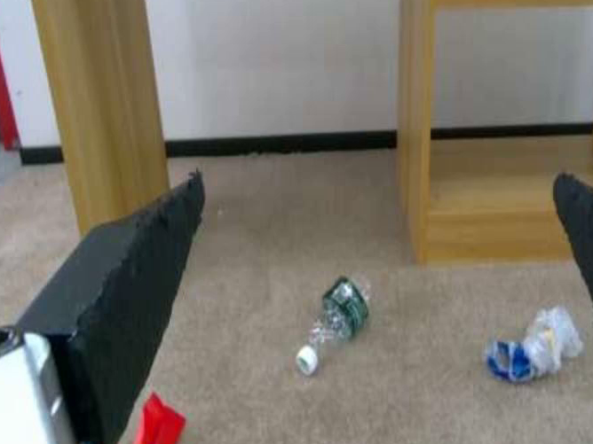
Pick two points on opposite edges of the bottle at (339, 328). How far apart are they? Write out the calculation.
Actual size ≈ 6.8 cm
Edges: (317, 319), (354, 335)
Size in pixels = √((354 − 317)² + (335 − 319)²) = 40 px
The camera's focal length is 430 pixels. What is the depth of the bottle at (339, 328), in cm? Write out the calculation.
Depth = focal length × actual size / size in pixels = 430 × 6.8 / 40 = 73.1 cm
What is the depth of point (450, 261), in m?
0.883
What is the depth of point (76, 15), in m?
0.764
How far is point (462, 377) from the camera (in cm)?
64.8
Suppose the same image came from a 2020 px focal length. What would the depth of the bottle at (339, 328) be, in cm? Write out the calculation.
Depth = focal length × actual size / size in pixels = 2020 × 6.8 / 40 = 343.4 cm
